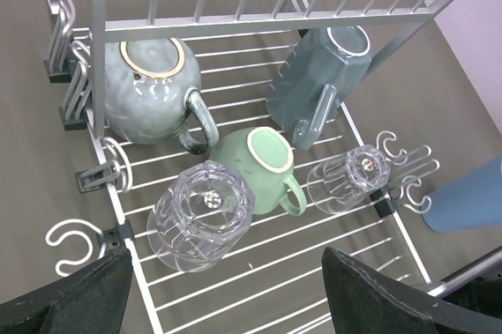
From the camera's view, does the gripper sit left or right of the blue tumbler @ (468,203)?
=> left
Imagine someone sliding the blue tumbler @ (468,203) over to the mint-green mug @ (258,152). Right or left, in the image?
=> left
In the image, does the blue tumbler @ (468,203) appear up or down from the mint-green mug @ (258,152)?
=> down
